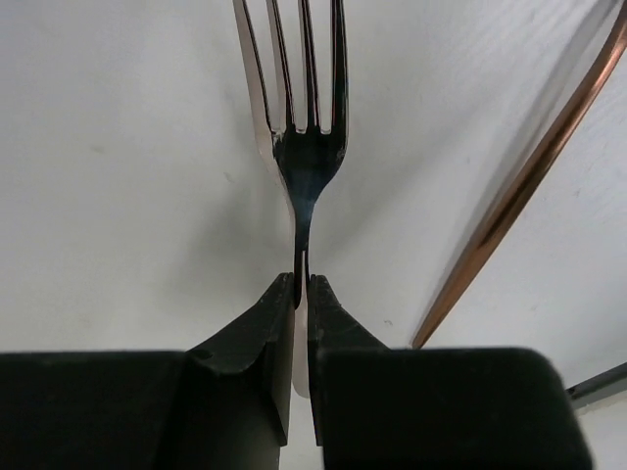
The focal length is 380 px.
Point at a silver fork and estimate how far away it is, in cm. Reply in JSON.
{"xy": [304, 159], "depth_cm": 11.8}
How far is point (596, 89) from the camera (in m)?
0.109
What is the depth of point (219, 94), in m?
0.117
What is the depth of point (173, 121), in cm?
12.3
